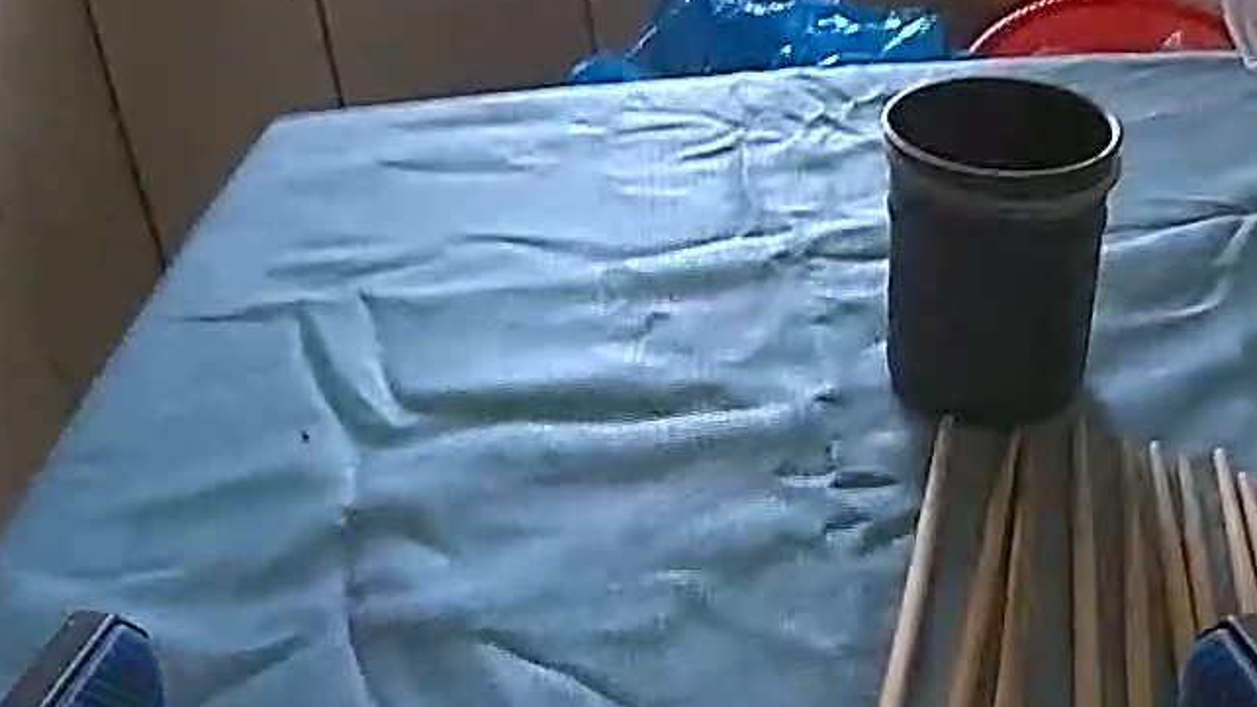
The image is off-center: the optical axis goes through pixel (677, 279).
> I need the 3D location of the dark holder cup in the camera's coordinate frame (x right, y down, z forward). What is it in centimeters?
(8.9, -2.8, 37.1)
